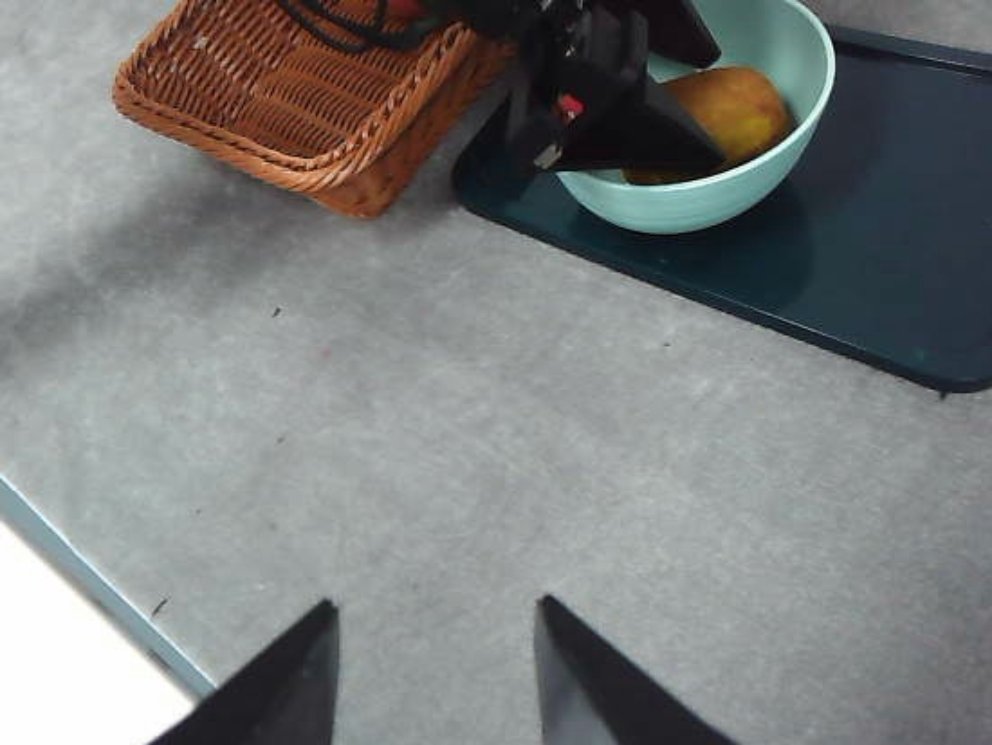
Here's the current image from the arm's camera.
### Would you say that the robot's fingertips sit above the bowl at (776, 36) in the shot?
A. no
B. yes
A. no

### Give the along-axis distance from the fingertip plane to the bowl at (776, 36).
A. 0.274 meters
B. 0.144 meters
A. 0.274 meters

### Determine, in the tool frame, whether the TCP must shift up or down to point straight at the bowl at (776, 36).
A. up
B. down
A. up

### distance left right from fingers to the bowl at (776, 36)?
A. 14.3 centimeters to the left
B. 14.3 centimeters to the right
B. 14.3 centimeters to the right

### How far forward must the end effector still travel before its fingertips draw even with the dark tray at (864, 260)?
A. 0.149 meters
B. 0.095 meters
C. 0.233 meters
C. 0.233 meters

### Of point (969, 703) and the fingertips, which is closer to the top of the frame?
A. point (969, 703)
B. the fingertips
B. the fingertips

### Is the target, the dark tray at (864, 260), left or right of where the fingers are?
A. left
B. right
B. right

